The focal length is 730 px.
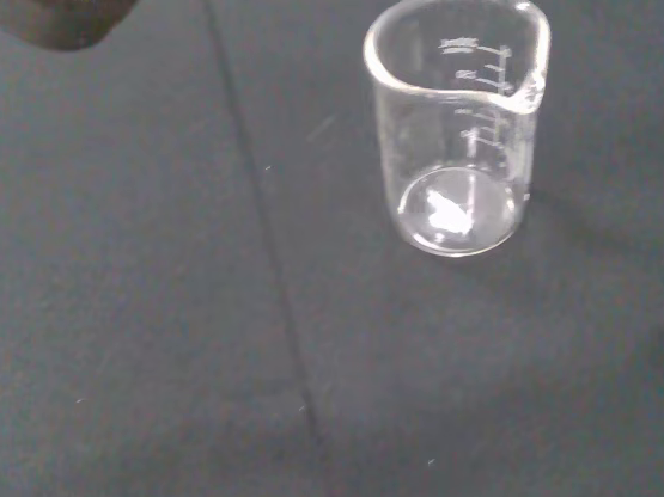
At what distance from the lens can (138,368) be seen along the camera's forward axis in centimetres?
31.5

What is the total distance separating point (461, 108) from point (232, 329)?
5.38 inches

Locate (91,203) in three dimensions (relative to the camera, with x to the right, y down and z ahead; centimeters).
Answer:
(-12.3, -2.3, 37.9)

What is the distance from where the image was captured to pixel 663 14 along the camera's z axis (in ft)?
1.404

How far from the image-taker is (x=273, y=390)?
30.1 centimetres

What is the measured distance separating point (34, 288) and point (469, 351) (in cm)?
20.3

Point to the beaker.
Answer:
[456,123]

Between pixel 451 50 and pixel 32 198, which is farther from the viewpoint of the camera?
pixel 32 198

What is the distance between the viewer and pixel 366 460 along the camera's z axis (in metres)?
0.279

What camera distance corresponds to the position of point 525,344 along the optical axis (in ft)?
0.992

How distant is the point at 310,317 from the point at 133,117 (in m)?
0.176

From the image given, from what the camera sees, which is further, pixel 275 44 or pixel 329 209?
pixel 275 44

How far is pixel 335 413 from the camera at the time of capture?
0.957 ft

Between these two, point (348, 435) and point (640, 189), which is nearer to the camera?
point (348, 435)

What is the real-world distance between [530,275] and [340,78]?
17.0cm

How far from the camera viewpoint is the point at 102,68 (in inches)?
17.71

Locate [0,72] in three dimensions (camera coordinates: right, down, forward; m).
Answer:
(-0.204, -0.109, 0.457)

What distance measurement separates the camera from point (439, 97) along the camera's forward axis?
0.272m
